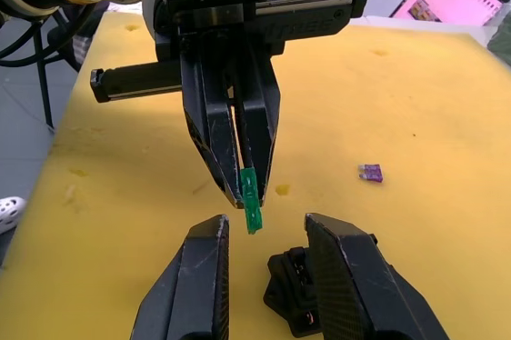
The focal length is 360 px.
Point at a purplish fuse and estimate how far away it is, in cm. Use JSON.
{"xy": [371, 172], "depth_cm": 28.7}
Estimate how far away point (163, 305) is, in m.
0.065
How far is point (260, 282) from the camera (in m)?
0.218
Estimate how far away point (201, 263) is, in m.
0.072
